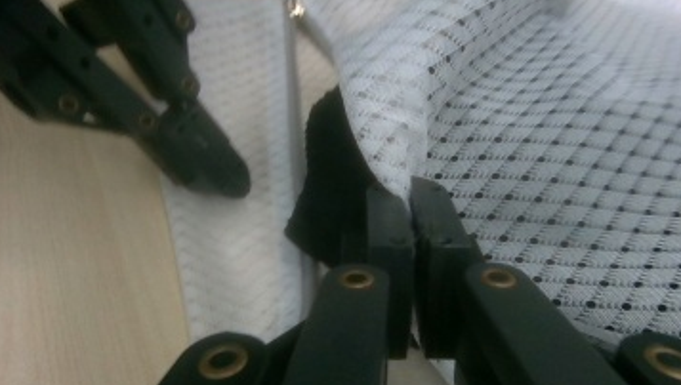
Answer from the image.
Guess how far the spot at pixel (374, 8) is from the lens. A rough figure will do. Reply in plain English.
That's 24 cm.

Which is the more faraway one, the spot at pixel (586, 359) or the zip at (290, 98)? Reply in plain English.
The zip at (290, 98), it's more distant.

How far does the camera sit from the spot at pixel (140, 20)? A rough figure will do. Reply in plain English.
15 cm or so.

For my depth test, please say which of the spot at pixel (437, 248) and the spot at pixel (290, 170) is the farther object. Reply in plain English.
The spot at pixel (290, 170) is the farther one.

